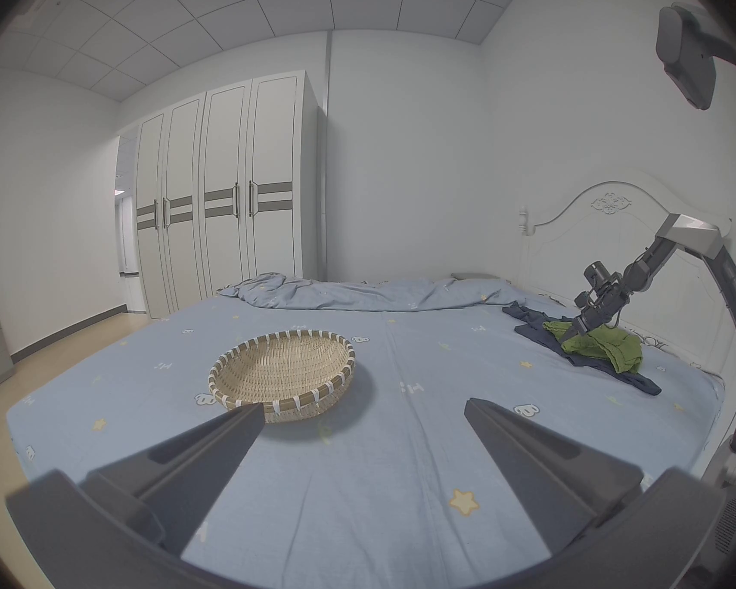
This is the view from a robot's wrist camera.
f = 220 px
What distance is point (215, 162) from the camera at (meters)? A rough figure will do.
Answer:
1.2
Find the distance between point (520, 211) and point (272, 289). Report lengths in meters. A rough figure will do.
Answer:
1.7
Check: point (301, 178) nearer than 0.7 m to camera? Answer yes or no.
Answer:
No
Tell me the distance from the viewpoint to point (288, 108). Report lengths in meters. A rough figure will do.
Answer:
1.1
